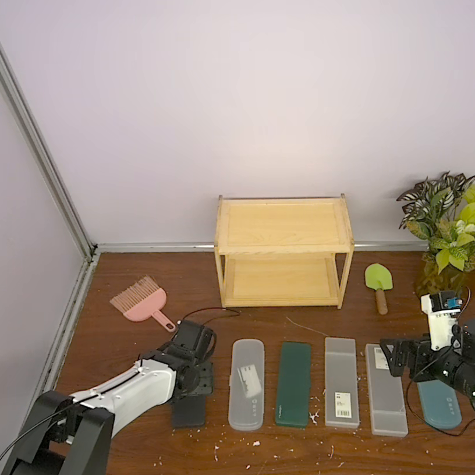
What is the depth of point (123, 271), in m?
1.20
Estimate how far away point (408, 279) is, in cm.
114.4
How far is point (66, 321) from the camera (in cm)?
114.2
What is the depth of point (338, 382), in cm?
94.2
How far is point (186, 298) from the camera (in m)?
1.12
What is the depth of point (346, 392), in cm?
90.8
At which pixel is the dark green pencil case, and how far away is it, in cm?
(293, 404), 90.4 cm
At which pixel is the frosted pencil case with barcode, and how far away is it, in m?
(340, 353), 0.988 m
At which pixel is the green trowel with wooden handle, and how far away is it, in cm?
(378, 277), 115.7 cm
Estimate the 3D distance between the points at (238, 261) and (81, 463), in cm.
78.5
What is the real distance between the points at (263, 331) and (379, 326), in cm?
29.3
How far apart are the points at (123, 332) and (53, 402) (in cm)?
60.5
